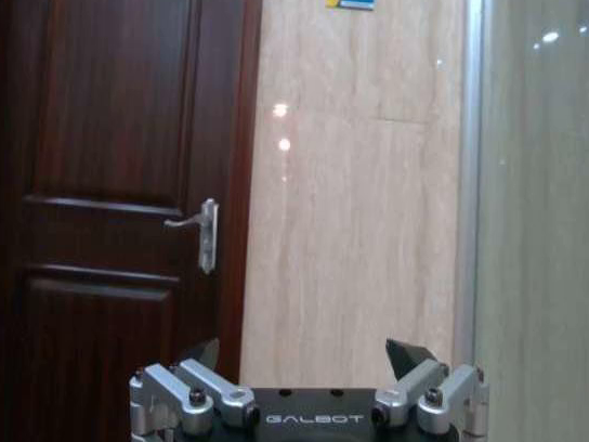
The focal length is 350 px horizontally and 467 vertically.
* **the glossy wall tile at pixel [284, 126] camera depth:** 89.1 cm
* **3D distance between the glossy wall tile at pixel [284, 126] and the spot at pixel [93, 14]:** 63.2 cm
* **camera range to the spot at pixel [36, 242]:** 95.4 cm
